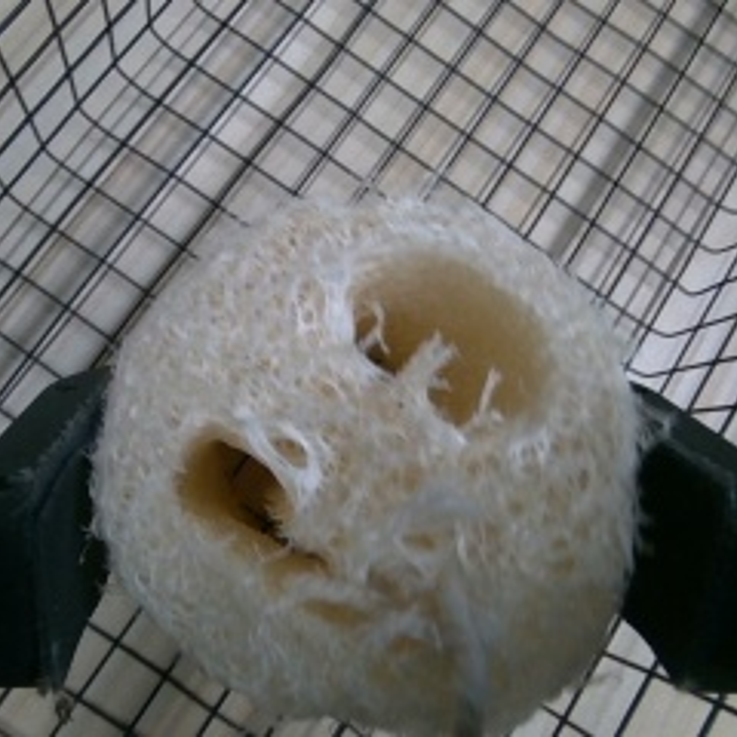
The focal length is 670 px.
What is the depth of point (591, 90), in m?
0.177
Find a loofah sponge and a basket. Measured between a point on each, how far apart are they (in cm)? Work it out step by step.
Loofah sponge: at (366, 459), depth ≈ 6.5 cm
Basket: at (627, 130), depth ≈ 17.6 cm
Offset in the image plane ≈ 11.1 cm
Depth offset = 17.6 − 6.5 = 11.1 cm
Distance = √(offset in the image plane² + depth offset²) = √(11.1² + 11.1²) = 15.7 cm
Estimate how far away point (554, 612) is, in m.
0.065
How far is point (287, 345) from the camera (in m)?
0.068
